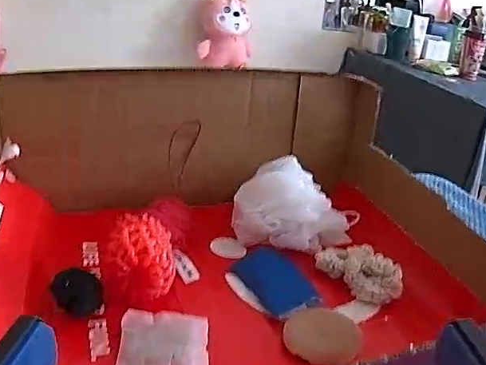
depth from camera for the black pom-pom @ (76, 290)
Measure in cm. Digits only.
30

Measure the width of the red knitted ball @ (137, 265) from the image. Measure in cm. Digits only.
5

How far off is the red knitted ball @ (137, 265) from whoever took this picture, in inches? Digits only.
12

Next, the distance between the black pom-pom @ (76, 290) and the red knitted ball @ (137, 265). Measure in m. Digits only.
0.04

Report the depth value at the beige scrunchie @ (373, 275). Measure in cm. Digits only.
38

